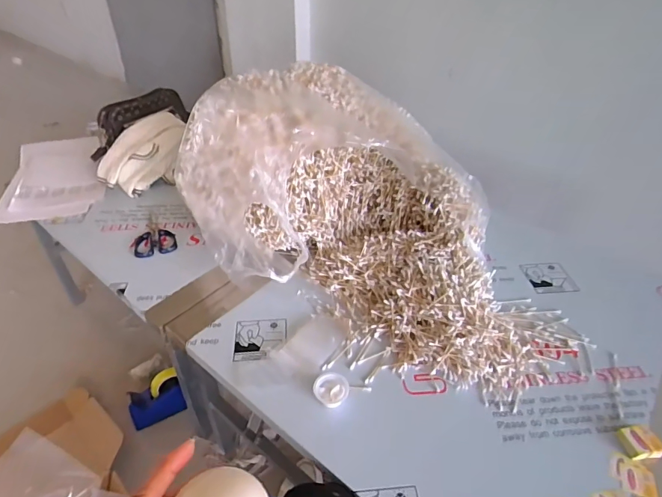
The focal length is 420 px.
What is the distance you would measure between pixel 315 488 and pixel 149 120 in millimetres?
993

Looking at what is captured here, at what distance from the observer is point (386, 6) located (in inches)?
63.24

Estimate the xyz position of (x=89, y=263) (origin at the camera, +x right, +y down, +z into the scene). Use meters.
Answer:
(-0.523, 0.032, 0.915)

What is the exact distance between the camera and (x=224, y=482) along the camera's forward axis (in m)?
0.284

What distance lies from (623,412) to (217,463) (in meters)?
0.849

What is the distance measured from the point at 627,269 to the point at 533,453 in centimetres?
54.7

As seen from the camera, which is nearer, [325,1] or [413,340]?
[413,340]

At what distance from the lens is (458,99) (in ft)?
4.909

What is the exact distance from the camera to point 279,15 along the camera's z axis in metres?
1.736

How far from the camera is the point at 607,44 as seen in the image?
3.637ft

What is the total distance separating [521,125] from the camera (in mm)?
1311

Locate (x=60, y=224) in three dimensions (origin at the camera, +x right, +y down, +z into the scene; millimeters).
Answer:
(-654, -59, 1021)

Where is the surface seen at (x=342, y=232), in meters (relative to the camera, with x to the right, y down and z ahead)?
(0.024, -0.035, 0.931)

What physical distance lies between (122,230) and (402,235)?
65.5 cm

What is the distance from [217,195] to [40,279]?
0.964 metres

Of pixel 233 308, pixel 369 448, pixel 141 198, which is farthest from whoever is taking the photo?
pixel 141 198

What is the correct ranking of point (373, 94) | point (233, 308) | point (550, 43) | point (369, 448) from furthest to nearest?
1. point (550, 43)
2. point (373, 94)
3. point (233, 308)
4. point (369, 448)

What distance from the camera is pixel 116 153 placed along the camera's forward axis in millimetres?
1108

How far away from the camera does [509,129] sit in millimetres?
1344

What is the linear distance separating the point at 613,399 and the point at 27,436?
45.37 inches

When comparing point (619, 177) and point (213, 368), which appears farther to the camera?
point (619, 177)

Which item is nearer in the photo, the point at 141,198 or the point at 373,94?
the point at 373,94

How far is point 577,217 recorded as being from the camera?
3.608 feet
